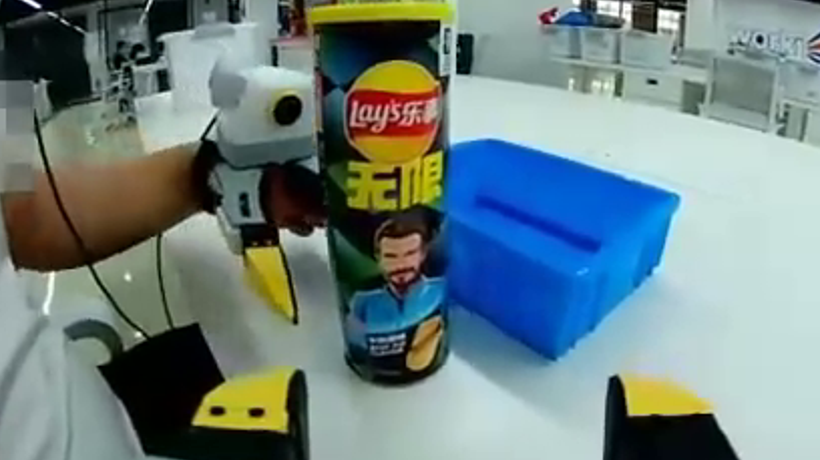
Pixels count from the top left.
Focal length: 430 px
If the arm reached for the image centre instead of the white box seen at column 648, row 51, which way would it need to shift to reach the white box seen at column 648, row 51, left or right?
right
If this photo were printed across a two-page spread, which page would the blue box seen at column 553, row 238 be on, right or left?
right
